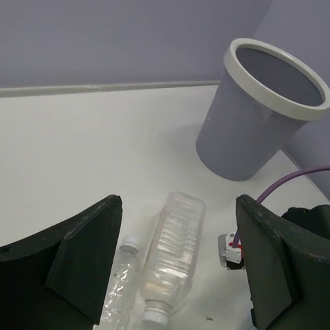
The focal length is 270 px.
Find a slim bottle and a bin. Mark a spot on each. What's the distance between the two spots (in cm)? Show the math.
Slim bottle: pixel (122, 289), depth ≈ 44.3 cm
Bin: pixel (243, 137), depth ≈ 59.5 cm
Offset in the image plane ≈ 35.2 cm
Depth offset = 59.5 − 44.3 = 15.2 cm
Distance = √(offset in the image plane² + depth offset²) = √(35.2² + 15.2²) = 38.3 cm
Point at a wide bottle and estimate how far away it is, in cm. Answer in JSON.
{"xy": [174, 254], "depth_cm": 43.7}
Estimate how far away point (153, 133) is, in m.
0.711
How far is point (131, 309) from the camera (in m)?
0.432
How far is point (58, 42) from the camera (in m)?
0.613
